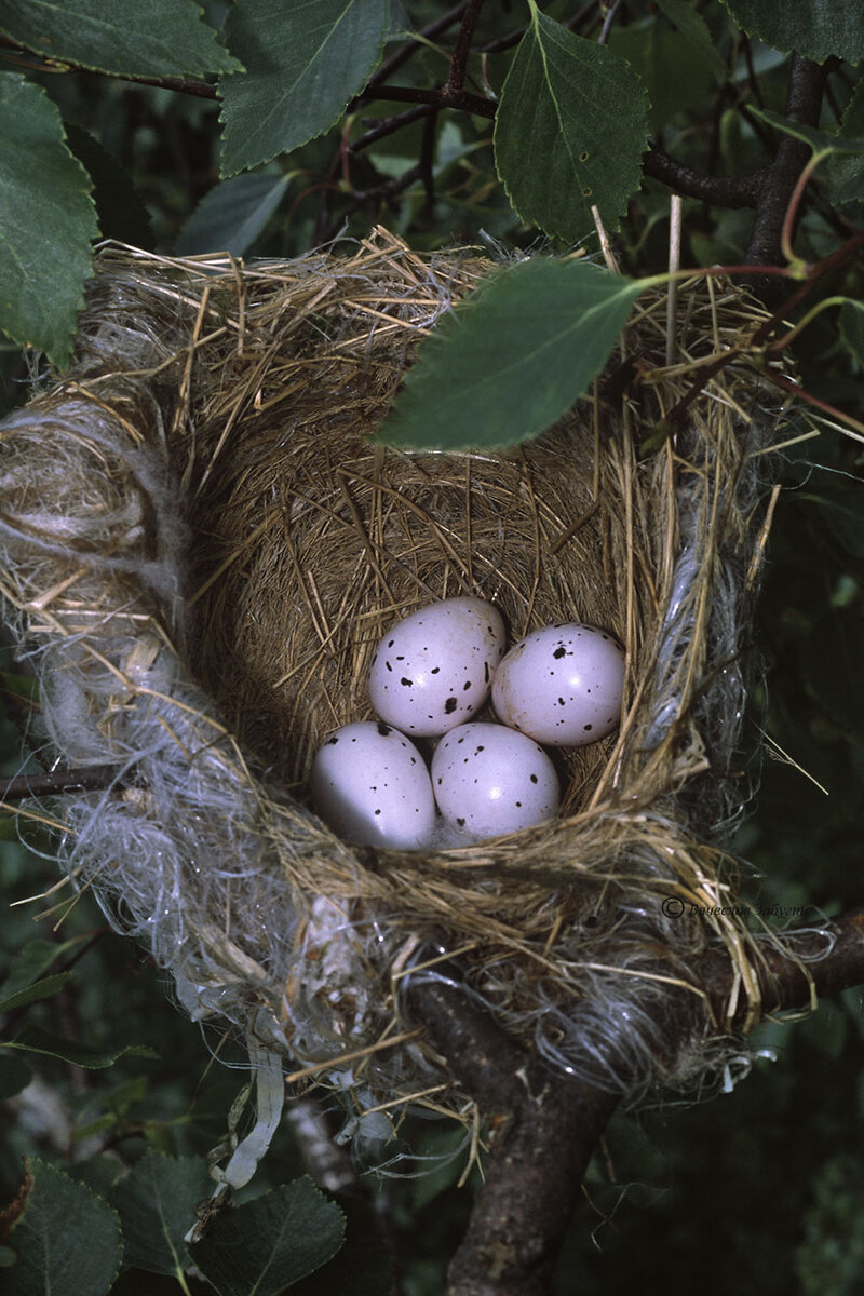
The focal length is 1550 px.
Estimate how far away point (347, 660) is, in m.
0.304
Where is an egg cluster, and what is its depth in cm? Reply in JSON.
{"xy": [466, 746], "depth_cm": 28.1}
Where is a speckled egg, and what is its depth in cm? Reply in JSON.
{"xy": [436, 665], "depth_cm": 28.6}
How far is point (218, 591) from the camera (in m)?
0.280
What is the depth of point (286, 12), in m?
0.220
